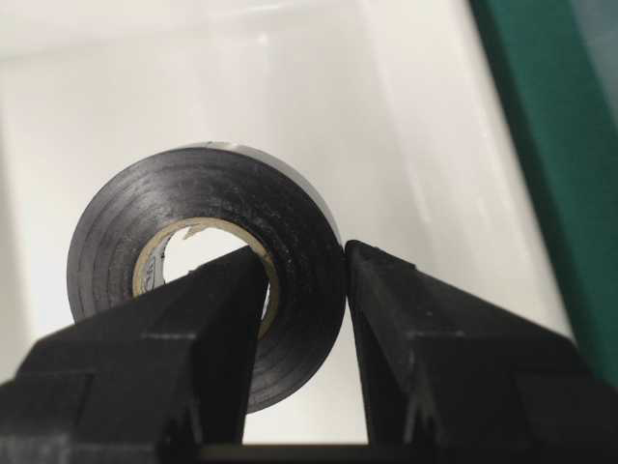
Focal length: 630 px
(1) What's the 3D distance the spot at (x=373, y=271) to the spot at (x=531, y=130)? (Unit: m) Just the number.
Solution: 0.177
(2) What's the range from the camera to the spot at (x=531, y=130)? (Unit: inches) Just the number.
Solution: 10.7
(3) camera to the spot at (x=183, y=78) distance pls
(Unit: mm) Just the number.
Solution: 262
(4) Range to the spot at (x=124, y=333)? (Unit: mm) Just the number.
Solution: 91
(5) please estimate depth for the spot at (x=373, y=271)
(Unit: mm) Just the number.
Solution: 126
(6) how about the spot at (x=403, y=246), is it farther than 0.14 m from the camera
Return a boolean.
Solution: true
